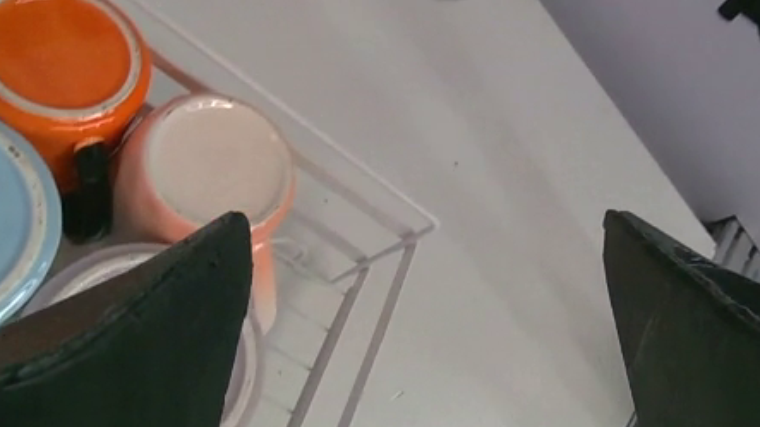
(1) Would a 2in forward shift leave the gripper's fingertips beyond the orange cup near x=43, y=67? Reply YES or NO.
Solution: NO
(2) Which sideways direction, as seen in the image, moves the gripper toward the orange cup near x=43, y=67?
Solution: left
